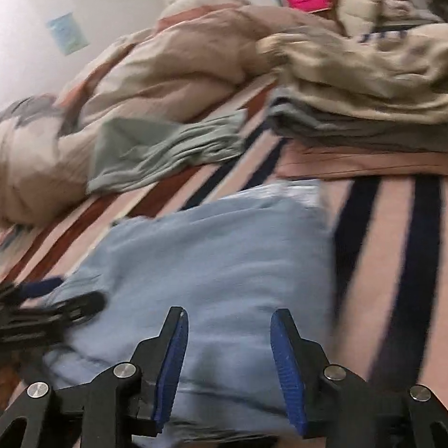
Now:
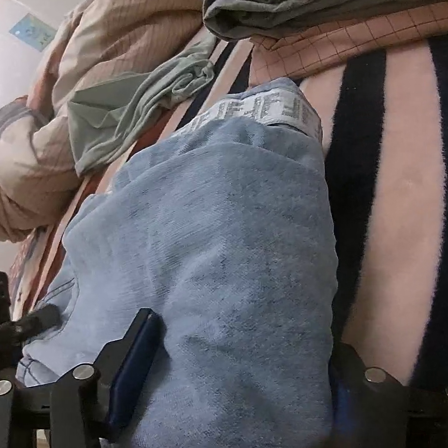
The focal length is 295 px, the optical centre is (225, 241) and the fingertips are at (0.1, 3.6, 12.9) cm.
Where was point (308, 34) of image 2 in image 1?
[333, 150]
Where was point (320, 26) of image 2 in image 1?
[343, 147]
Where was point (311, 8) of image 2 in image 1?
[342, 133]
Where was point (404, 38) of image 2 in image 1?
[397, 172]
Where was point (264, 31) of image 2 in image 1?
[301, 137]
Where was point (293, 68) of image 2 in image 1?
[316, 172]
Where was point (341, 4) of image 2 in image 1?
[362, 136]
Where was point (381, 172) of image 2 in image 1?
[361, 255]
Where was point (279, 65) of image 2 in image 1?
[306, 166]
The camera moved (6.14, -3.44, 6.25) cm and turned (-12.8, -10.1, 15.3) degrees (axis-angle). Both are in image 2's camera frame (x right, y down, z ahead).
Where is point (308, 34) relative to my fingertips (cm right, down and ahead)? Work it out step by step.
Same point in image 1: (333, 150)
Lens distortion: too large to triangulate
Depth ≈ 17.5 cm
Right of the camera ≈ 6.2 cm
Down from the camera ≈ -15.7 cm
Offset = (right, down, depth) - fingertips = (6.2, -15.7, 17.5) - (0.1, 3.6, 12.9) = (6.1, -19.3, 4.6) cm
Between the fingers? no
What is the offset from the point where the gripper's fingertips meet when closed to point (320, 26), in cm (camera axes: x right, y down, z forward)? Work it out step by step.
Same point in image 1: (343, 147)
Lens distortion: too large to triangulate
Depth ≈ 16.4 cm
Right of the camera ≈ 7.0 cm
Down from the camera ≈ -15.8 cm
Offset = (right, down, depth) - fingertips = (7.0, -15.8, 16.4) - (0.1, 3.6, 12.9) = (6.9, -19.4, 3.5) cm
Between the fingers? no
